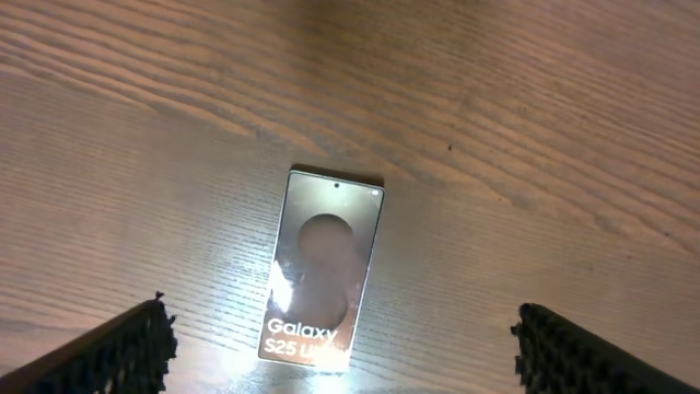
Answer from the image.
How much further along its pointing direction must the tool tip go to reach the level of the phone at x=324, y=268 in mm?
164 mm
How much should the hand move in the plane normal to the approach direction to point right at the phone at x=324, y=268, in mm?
left by 23 mm, down by 108 mm
